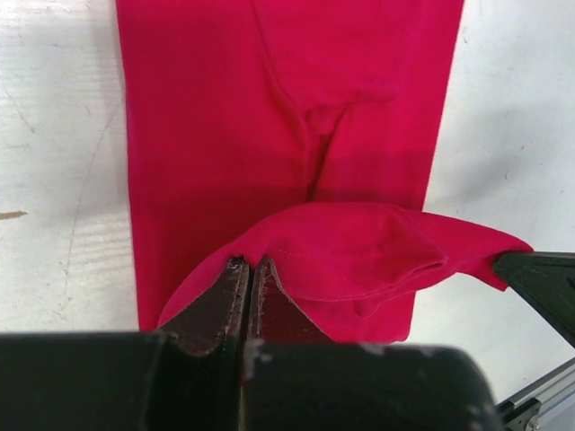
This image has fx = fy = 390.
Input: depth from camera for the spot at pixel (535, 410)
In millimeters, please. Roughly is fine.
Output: 562 mm
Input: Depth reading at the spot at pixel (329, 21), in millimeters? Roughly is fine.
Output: 222 mm
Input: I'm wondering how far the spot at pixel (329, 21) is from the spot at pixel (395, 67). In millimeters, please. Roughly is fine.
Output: 56 mm
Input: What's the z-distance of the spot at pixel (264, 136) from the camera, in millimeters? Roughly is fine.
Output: 223 mm
